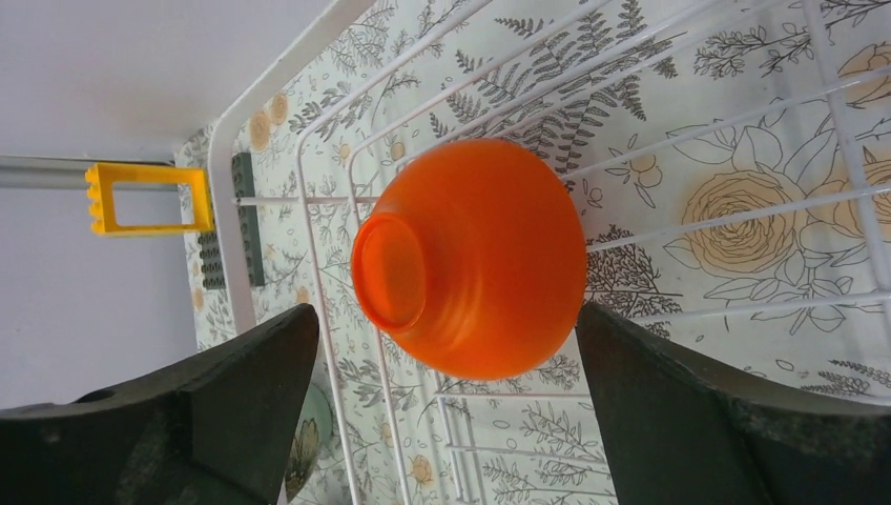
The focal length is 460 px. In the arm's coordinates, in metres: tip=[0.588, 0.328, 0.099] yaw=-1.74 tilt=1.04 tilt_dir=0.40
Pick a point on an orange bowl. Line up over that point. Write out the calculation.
Orange bowl: pixel (469, 247)
Spot straight below the gripper: (481, 306)
Offset right in the image ≈ -0.004 m
Offset up in the image ≈ 0.021 m
Image right, in the arm's axes = (cos(yaw), sin(yaw)) = (cos(-1.74), sin(-1.74)) = (-0.168, -0.986)
Image up, in the arm's axes = (-sin(yaw), cos(yaw)) = (0.986, -0.168)
Move = offset right × image right + offset up × image up = -0.004 × (-0.168, -0.986) + 0.021 × (0.986, -0.168) = (0.021, 0.000) m
New position = tip + move = (0.588, 0.328) + (0.021, 0.000) = (0.609, 0.328) m
Distance to move = √(0.021² + 0.000²) = 0.021 m
Lined up already (within 0.02 m)? 0.021 ≥ 0.02, so no
